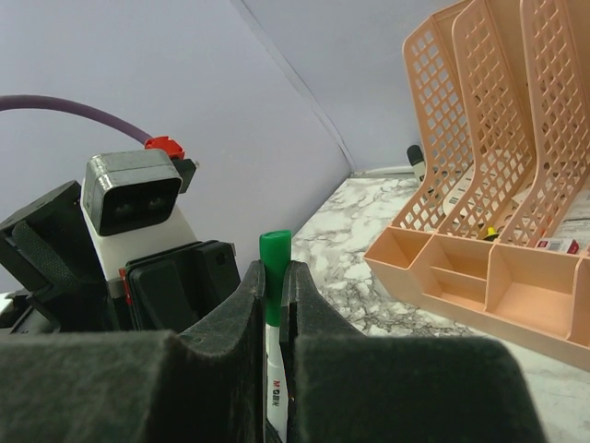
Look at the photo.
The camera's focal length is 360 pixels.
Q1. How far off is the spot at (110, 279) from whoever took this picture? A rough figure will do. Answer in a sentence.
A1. The distance between the lens and the spot at (110, 279) is 20 cm.

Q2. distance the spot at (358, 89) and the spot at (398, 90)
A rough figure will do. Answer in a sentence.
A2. The spot at (398, 90) lies at a distance from the spot at (358, 89) of about 10 cm.

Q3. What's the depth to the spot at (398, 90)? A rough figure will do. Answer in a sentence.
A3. The distance between the lens and the spot at (398, 90) is 68 cm.

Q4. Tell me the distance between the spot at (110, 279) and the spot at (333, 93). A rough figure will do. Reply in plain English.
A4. Straight-line distance, the spot at (110, 279) to the spot at (333, 93): 72 cm.

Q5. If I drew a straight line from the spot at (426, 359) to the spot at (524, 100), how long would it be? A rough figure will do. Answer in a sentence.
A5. Measured in 3D, the distance from the spot at (426, 359) to the spot at (524, 100) is 61 cm.

